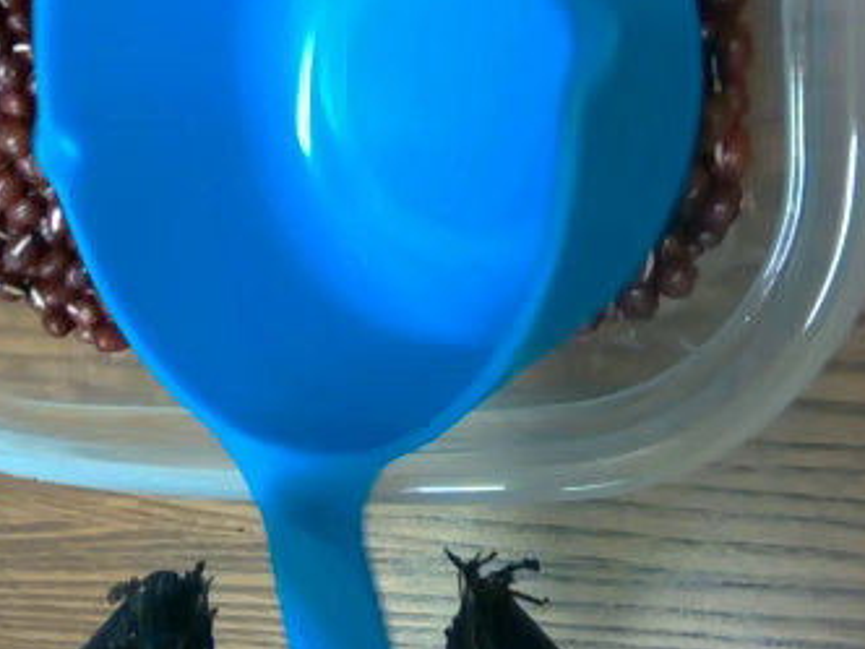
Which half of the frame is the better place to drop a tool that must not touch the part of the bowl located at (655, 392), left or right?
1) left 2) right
1
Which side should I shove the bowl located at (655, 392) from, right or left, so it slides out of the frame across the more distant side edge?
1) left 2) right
2
